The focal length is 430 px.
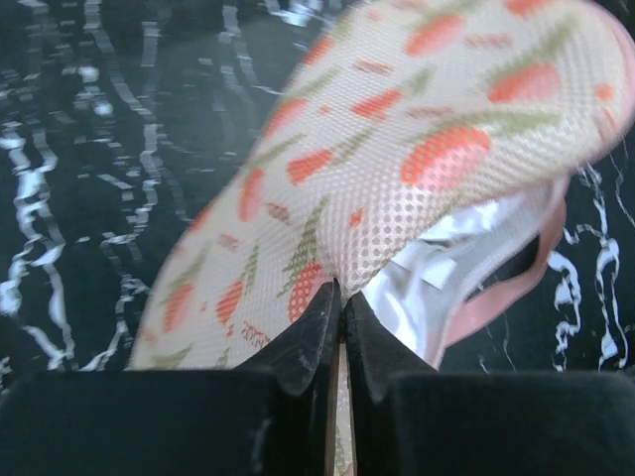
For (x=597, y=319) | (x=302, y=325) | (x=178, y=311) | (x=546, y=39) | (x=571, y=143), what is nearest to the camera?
(x=302, y=325)

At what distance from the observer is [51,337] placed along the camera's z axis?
28.1 cm

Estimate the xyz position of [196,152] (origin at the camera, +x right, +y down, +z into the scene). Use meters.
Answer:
(-0.076, -0.055, 0.279)

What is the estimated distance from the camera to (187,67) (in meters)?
0.274

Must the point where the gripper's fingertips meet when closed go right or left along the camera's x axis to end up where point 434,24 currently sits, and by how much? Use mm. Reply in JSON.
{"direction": "right", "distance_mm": 46}

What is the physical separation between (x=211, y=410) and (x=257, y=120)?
0.266 meters

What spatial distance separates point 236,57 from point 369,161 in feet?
0.559

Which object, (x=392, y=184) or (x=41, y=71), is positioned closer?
(x=392, y=184)

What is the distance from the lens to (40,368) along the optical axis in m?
0.282

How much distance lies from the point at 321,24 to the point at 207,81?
0.083m

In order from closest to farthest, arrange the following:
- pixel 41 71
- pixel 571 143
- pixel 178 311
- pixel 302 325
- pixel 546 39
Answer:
pixel 302 325 < pixel 571 143 < pixel 546 39 < pixel 178 311 < pixel 41 71

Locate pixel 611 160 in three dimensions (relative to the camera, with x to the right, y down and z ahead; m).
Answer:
(0.224, -0.059, 0.308)

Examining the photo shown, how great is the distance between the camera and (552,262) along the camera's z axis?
0.311 metres

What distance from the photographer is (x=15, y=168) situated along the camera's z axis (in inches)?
10.62

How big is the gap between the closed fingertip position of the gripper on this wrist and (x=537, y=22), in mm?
136

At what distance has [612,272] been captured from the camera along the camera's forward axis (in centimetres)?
31.7

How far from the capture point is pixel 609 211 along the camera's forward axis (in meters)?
0.312

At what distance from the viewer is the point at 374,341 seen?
0.091m

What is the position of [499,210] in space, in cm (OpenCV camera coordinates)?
(11.1, -1.7, 25.4)

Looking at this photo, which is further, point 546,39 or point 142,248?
point 142,248

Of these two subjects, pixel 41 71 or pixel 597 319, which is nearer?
pixel 41 71

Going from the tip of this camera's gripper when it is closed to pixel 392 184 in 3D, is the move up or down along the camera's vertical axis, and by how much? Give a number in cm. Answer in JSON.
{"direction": "up", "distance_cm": 3.7}

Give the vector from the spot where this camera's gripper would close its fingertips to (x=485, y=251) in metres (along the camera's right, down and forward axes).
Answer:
(0.096, -0.012, 0.112)

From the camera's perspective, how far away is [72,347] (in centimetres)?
28.3

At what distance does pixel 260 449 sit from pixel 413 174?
0.375 ft

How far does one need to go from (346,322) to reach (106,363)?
0.776ft

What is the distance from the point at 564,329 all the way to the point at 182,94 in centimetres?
32.2
